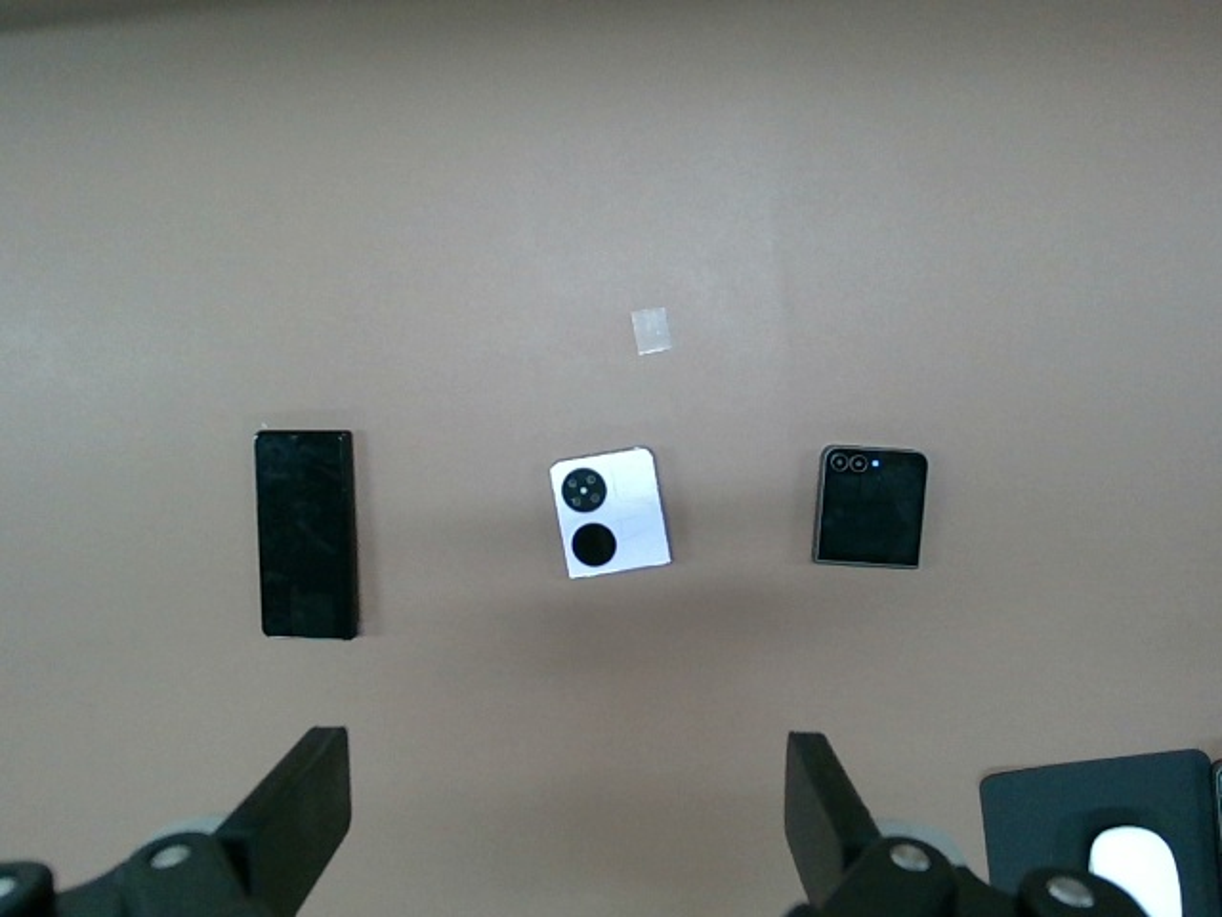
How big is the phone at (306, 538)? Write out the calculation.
True span ≈ 15.7 cm
Opposite edges: (303, 431), (310, 637)
Span in pixels = √((310 − 303)² + (637 − 431)²) = 206 px
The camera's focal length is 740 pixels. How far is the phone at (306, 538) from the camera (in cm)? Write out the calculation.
Distance from the camera = focal length × true span / span in pixels = 740 × 15.7 / 206 = 56.4 cm
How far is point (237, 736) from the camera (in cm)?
57.9
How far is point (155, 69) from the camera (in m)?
0.522
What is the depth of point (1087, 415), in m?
0.509
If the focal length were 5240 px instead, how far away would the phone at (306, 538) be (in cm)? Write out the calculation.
Distance from the camera = focal length × true span / span in pixels = 5240 × 15.7 / 206 = 399.4 cm
